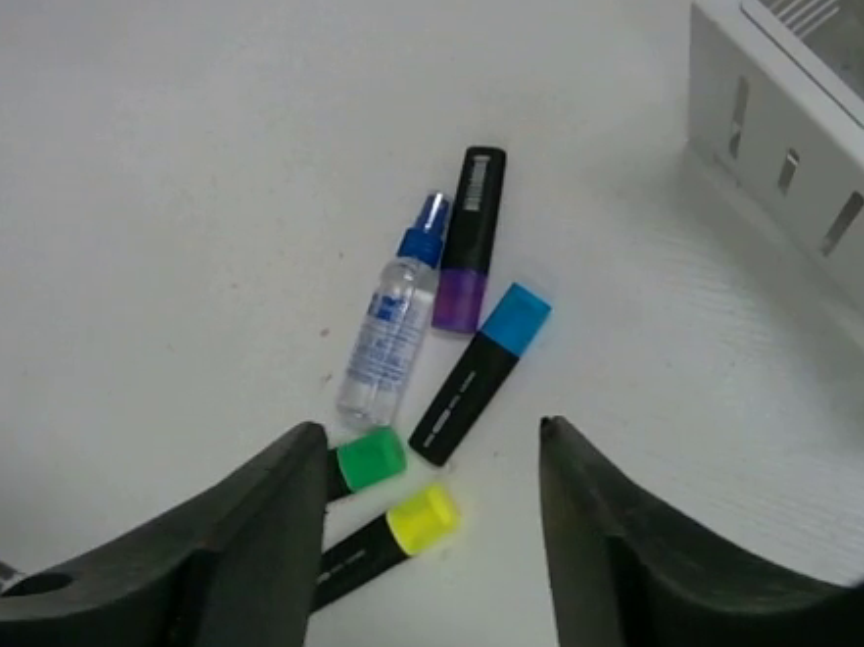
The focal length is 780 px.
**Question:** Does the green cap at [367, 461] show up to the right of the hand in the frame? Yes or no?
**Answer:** No.

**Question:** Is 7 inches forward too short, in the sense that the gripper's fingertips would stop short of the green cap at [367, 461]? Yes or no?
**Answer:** No.

